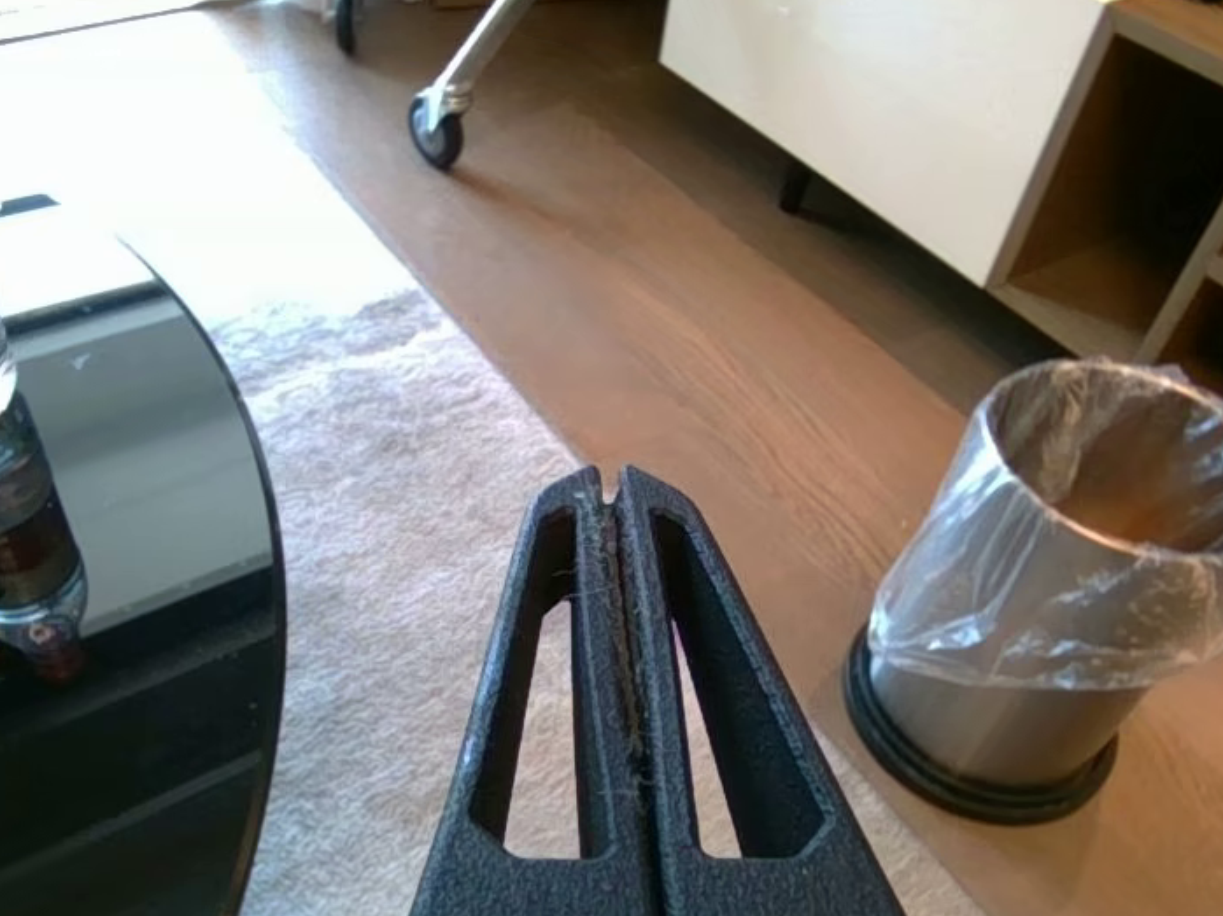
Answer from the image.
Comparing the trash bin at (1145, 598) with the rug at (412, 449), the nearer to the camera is the trash bin.
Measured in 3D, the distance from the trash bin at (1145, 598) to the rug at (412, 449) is 69.4 centimeters.
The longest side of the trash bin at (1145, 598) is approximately 36.2 centimeters.
